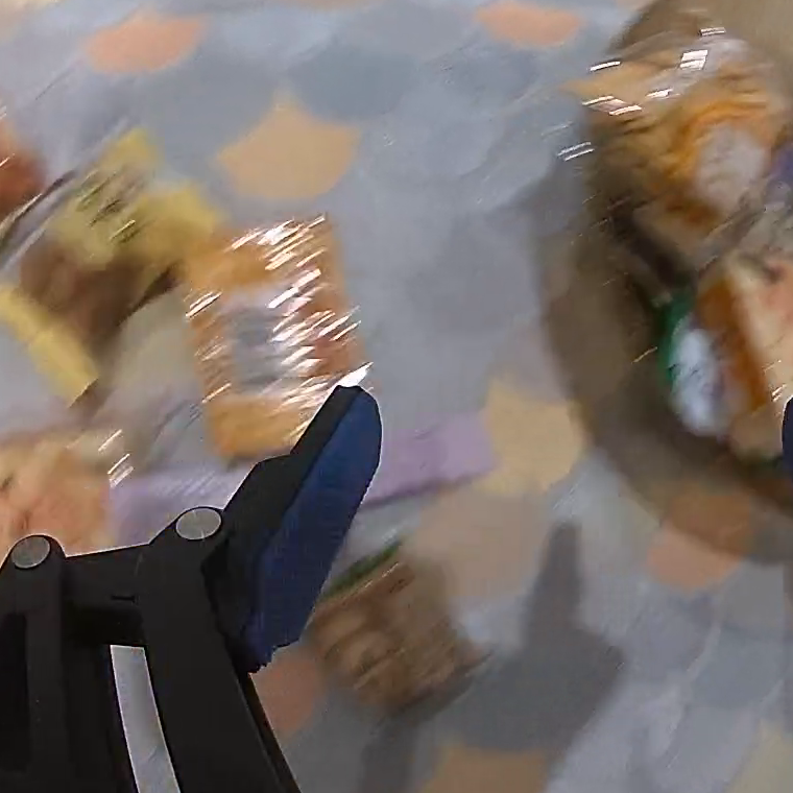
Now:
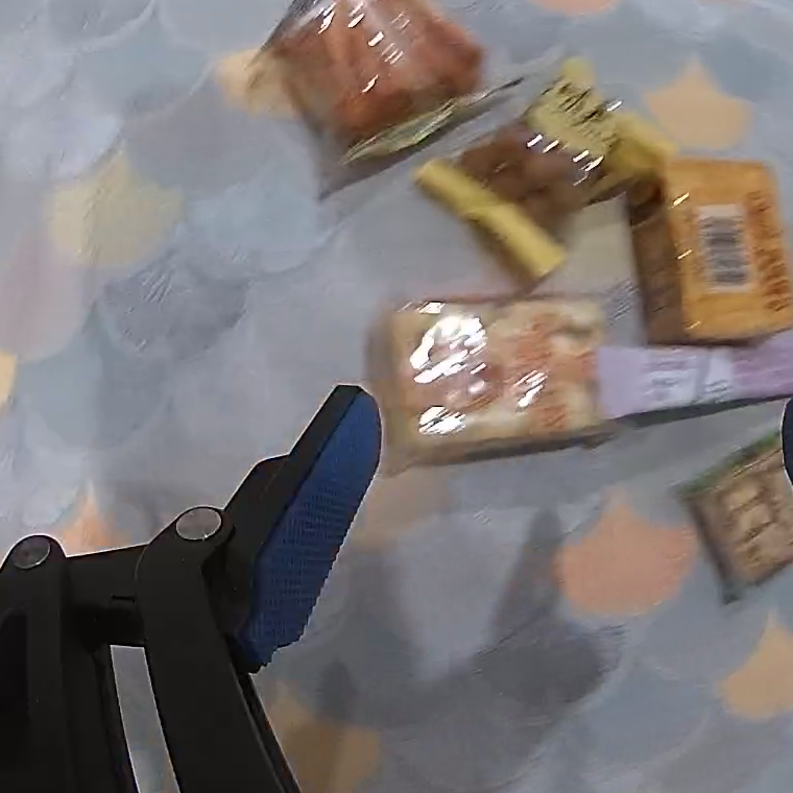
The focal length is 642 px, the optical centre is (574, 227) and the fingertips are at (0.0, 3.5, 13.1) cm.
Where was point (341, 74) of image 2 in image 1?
out of view
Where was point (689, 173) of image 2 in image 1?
[216, 256]
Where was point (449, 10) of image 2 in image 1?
[12, 113]
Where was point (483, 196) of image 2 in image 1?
[35, 318]
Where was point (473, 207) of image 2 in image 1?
[28, 331]
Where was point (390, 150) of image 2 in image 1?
out of view
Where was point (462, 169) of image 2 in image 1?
[21, 290]
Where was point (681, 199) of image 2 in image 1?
[202, 291]
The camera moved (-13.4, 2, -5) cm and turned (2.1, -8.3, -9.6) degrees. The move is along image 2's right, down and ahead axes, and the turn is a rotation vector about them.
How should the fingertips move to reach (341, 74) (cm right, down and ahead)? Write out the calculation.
In image 1: out of view, so can't triangulate
Depth by eye ≈ 21.9 cm
Right of the camera ≈ -8.5 cm
Down from the camera ≈ -5.6 cm
From the fingertips = (right, down, depth) - fingertips = (-8.5, -5.6, 21.9) - (0.0, 3.5, 13.1) = (-8.5, -9.1, 8.8) cm
Would the fingertips close on that exact spot? no
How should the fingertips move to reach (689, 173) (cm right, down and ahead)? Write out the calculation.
In image 1: (216, 256)
Lens distortion: too large to triangulate
Depth by eye ≈ 24.7 cm
Right of the camera = (x - centre x) × depth / focal length = (689 - 574) × 24.7 / 642 = 4.4 cm
Down from the camera = (y - centre y) × depth / focal length = (173 - 227) × 24.7 / 642 = -2.1 cm
From the fingertips = (right, down, depth) - fingertips = (4.4, -2.1, 24.7) - (0.0, 3.5, 13.1) = (4.4, -5.6, 11.6) cm
Would the fingertips close on that exact spot? no
